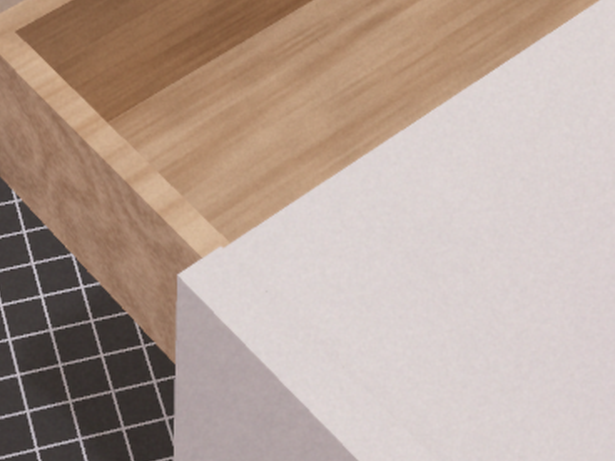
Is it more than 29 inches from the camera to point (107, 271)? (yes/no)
no
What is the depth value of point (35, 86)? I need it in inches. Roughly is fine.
about 14 inches
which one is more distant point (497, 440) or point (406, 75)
point (406, 75)
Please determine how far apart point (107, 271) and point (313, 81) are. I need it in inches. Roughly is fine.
about 4 inches
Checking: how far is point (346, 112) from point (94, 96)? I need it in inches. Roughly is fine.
about 3 inches
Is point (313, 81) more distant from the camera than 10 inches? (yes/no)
yes
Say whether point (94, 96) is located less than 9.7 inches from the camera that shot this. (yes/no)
no
